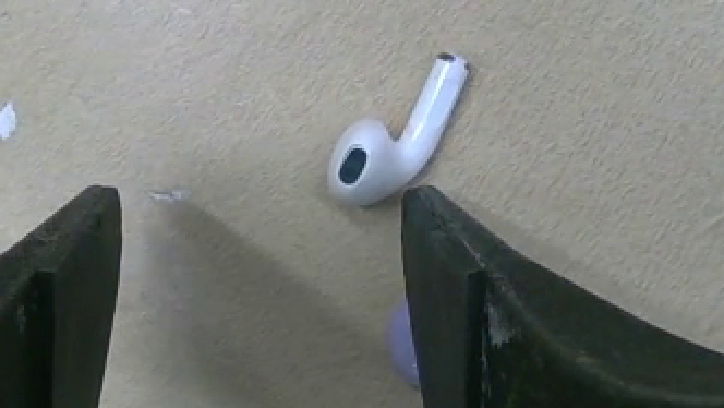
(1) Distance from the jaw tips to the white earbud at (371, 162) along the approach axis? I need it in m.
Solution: Roughly 0.01 m.
